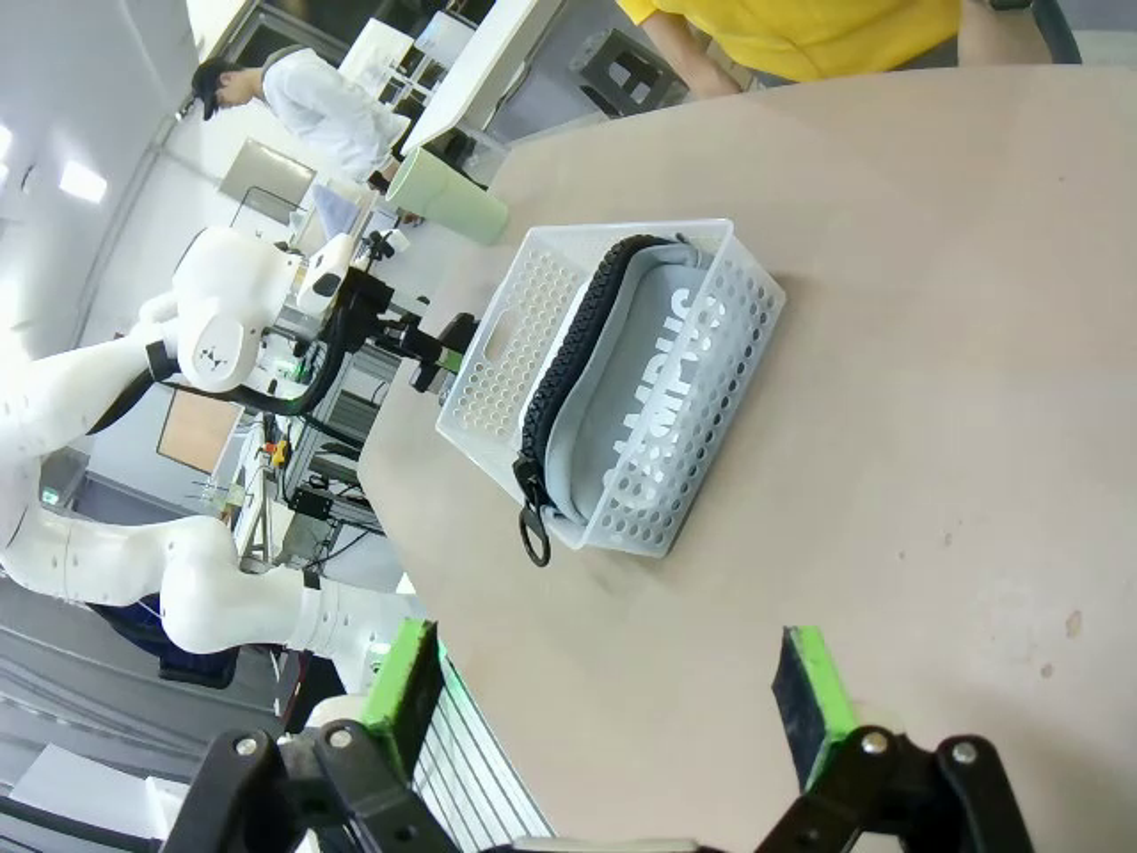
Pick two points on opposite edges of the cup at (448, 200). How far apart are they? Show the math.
Real size ≈ 7.1 cm
Edge pixels: (438, 223), (461, 176)
Apparent size = √((461 − 438)² + (223 − 176)²) = 52 px
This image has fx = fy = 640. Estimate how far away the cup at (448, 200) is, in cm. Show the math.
Distance from the camera = focal length × real size ÷ apparent size = 640 × 7.1 ÷ 52 = 87.4 cm
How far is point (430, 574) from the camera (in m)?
0.669
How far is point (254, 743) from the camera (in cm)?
8.7
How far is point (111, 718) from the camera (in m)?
2.450
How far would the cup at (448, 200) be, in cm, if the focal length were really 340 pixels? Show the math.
Distance from the camera = focal length × real size ÷ apparent size = 340 × 7.1 ÷ 52 = 46.4 cm
